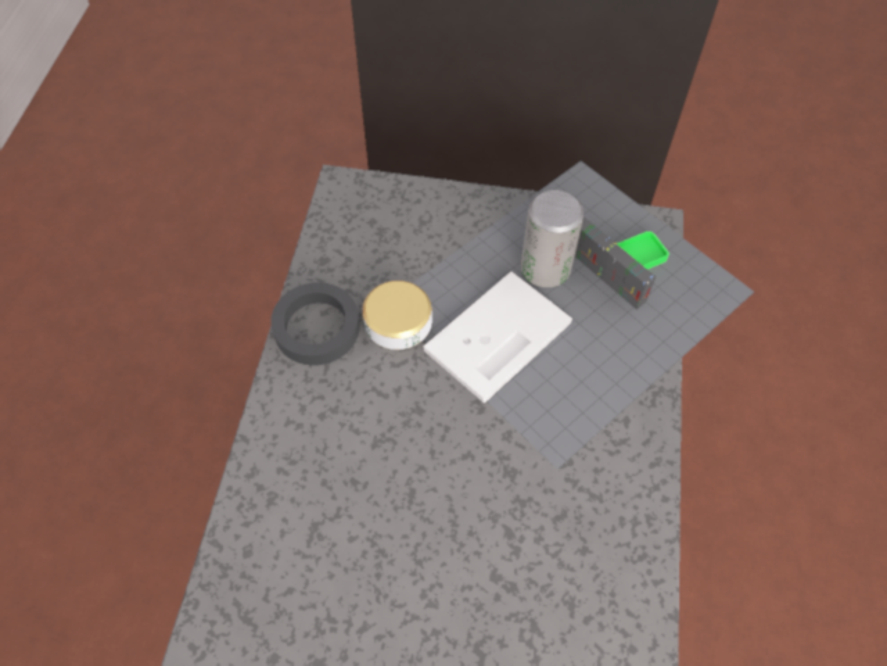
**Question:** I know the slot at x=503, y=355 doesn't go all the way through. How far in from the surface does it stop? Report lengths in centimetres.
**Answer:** 0.9 centimeters

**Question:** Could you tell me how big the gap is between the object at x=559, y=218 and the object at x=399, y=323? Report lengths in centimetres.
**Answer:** 13.4 centimeters

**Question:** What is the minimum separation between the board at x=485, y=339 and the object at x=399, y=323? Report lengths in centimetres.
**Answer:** 1.0 centimeters

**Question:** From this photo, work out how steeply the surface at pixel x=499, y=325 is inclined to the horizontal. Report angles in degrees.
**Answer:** 0 deg

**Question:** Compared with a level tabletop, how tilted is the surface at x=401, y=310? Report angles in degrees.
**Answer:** 0 deg

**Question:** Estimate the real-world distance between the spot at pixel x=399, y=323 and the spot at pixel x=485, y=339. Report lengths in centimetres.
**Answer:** 11.0 centimeters

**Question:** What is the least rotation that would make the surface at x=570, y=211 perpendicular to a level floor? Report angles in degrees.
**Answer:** 90 deg

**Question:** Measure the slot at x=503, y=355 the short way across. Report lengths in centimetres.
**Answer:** 2.5 centimeters

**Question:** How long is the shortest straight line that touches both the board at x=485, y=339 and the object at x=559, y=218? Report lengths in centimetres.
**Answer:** 0.8 centimeters

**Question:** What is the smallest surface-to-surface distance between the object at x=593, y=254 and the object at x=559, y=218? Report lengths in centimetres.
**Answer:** 1.0 centimeters

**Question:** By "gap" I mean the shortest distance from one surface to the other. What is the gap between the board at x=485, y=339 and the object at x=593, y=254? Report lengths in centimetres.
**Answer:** 7.8 centimeters

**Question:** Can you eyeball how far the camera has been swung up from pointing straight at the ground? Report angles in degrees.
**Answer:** 32 deg

